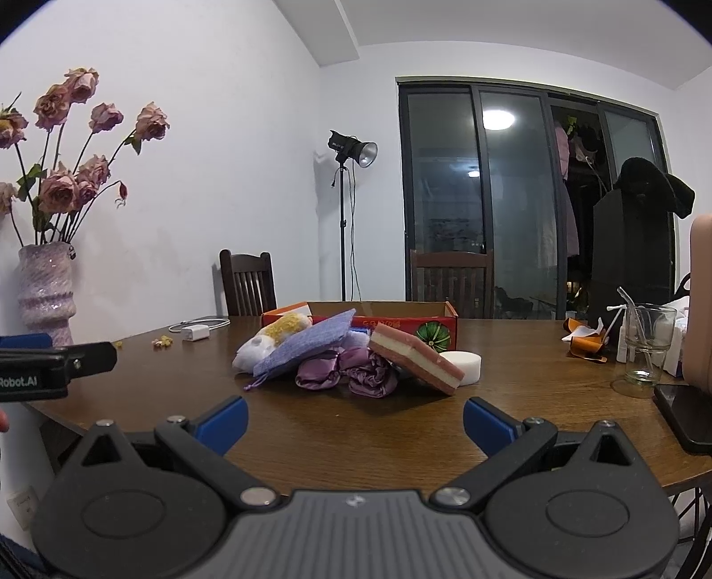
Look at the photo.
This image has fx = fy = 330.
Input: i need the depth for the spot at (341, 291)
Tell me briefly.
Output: It's roughly 2.29 metres from the lens.
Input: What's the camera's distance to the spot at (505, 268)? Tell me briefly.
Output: 2.20 metres.
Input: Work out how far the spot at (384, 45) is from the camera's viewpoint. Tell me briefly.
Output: Depth: 1.91 metres.
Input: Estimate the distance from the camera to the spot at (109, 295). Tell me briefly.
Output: I'd estimate 0.67 metres.
